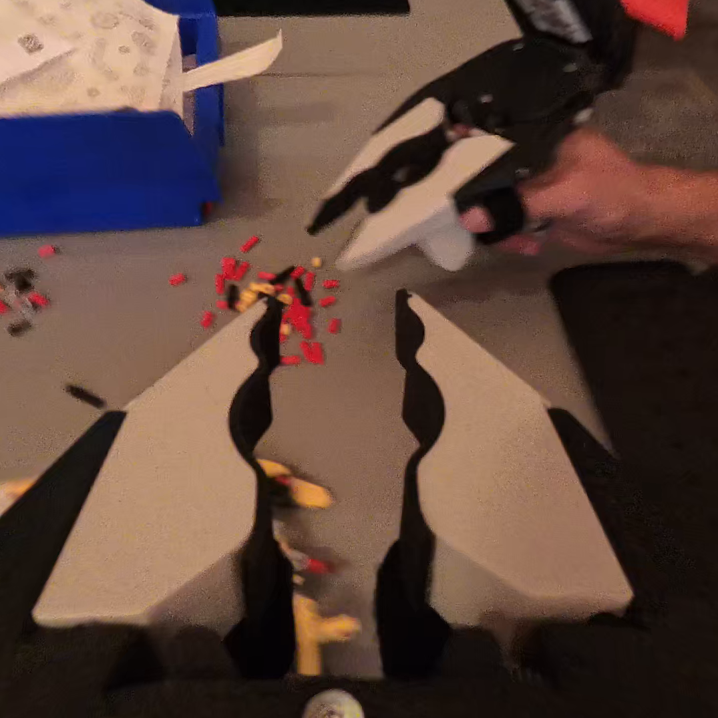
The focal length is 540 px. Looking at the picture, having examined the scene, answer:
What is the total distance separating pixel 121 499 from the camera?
0.250 ft

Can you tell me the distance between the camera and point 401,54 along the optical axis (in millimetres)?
517

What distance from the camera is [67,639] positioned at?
6.0 centimetres

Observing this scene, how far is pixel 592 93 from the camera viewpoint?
260 millimetres

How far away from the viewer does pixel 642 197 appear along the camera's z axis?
30.1 cm

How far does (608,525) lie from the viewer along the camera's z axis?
75 mm

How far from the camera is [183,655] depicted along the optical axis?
5.8cm

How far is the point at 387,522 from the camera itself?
0.290 meters
